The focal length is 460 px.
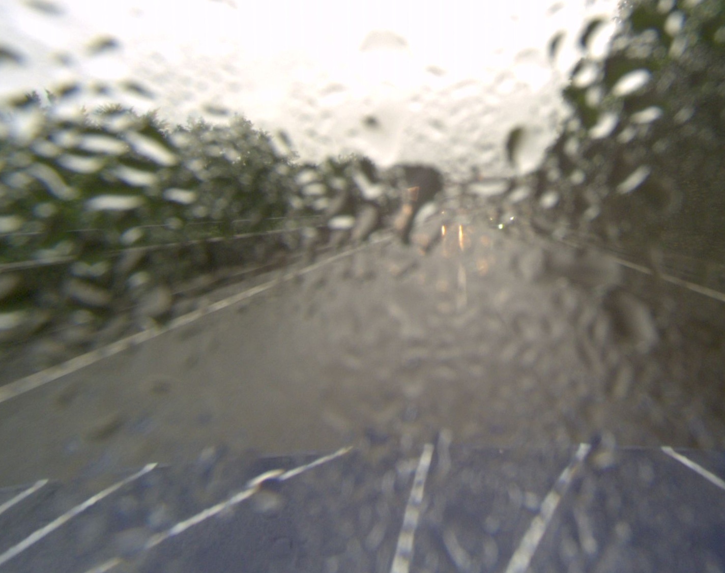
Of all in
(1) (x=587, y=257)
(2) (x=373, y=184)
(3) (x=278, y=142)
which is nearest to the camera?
(1) (x=587, y=257)

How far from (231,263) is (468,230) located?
19.2 meters

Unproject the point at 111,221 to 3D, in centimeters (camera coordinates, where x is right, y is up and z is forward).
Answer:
(-589, 166, 1201)

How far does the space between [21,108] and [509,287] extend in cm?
3711

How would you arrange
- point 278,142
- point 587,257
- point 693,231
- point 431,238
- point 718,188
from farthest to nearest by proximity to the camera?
point 278,142 → point 587,257 → point 693,231 → point 718,188 → point 431,238

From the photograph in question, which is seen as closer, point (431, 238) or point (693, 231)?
point (431, 238)

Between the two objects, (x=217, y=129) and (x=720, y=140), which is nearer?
(x=720, y=140)

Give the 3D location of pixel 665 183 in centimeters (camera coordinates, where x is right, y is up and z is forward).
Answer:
(901, 298, 1232)

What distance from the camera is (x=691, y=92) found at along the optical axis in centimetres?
1180

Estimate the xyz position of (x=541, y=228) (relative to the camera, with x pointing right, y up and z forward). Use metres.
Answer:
(11.06, 3.49, 27.07)

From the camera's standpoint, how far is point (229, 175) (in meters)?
33.8

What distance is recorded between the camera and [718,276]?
26.9 feet

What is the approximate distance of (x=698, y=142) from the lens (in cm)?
1063

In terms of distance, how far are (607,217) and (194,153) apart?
29.0m

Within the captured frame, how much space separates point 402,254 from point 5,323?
6.04m

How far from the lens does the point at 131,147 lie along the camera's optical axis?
37.6m

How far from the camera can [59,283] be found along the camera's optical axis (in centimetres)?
712

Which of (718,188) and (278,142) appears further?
(278,142)

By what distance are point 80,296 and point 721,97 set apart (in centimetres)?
1410

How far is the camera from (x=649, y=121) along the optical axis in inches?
569

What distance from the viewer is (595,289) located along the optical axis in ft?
27.5

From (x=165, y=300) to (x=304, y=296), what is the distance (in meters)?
2.32

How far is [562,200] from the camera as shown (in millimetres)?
26430
